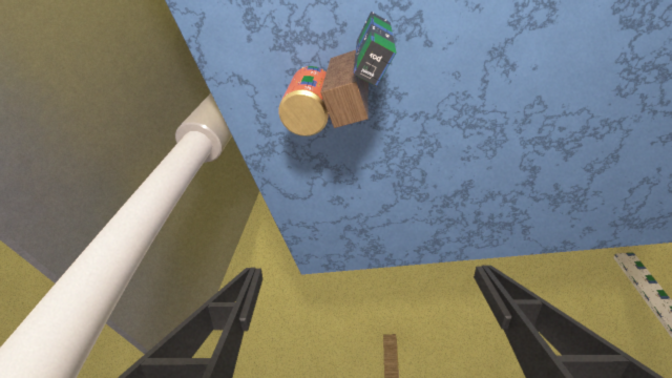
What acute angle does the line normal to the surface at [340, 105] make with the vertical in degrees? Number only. 0
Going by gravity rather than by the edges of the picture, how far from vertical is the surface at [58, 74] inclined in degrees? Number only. 0
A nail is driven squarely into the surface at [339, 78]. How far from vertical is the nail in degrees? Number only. 90
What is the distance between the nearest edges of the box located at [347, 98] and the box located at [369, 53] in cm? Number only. 1.0
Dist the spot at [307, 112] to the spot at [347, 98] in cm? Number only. 7.8
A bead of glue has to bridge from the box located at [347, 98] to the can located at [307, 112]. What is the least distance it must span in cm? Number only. 0.9
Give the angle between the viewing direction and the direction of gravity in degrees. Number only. 39
